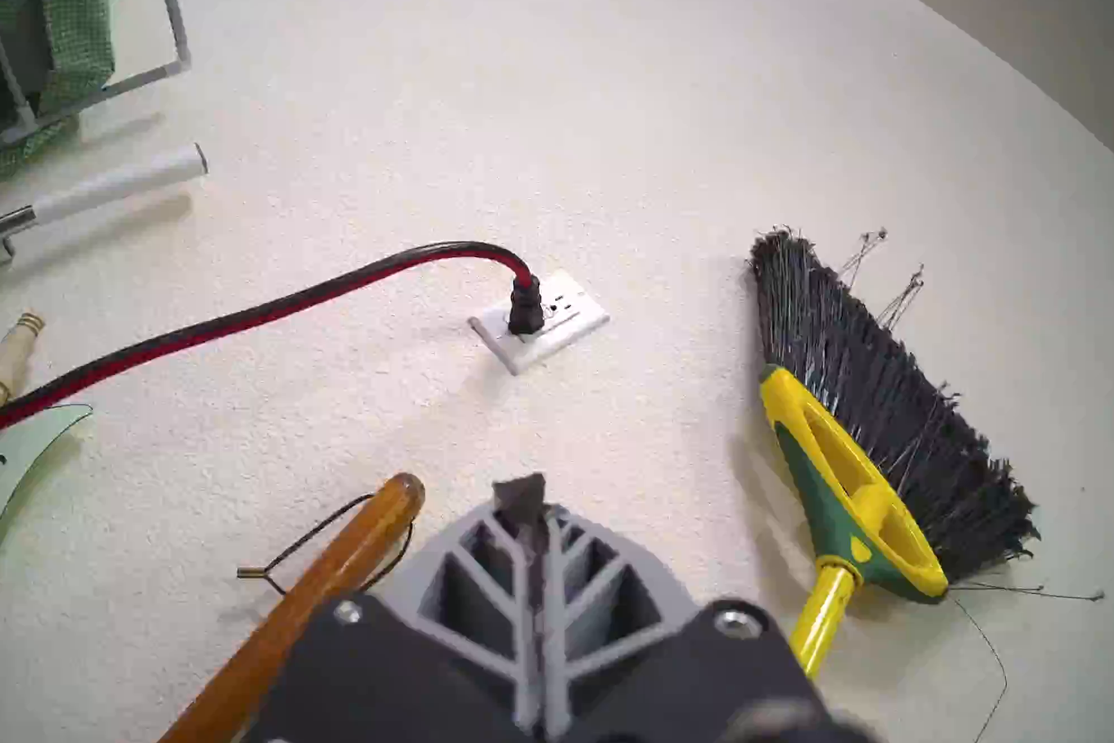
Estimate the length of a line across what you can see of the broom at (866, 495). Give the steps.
Real span ≈ 29.0 cm
Edge pixels: (757, 303), (927, 602)
Span in the image = √((927 - 757)² + (602 - 303)²) = 344 px
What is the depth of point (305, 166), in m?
0.537
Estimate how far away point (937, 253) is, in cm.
67.6
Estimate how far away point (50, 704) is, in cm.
25.5
